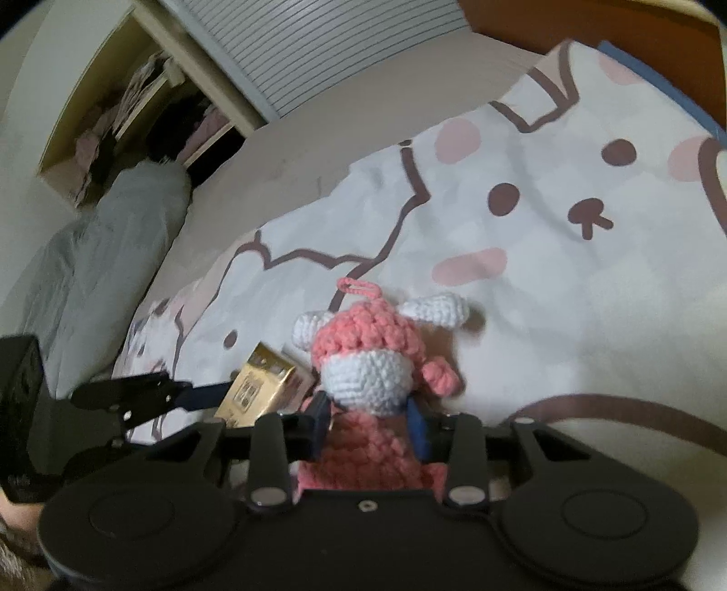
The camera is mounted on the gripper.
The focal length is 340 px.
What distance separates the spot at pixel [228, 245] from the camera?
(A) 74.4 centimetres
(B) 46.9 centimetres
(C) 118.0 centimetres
(B) 46.9 centimetres
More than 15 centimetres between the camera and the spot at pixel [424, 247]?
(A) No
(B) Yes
(B) Yes
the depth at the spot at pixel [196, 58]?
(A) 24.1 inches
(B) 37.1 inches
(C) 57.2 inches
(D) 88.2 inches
(A) 24.1 inches
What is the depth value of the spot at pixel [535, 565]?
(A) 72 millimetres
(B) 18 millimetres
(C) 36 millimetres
(C) 36 millimetres
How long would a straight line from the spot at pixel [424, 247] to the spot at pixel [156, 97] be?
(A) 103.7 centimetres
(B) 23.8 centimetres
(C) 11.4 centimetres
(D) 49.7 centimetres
(A) 103.7 centimetres
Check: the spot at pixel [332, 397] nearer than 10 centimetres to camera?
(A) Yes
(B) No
(B) No
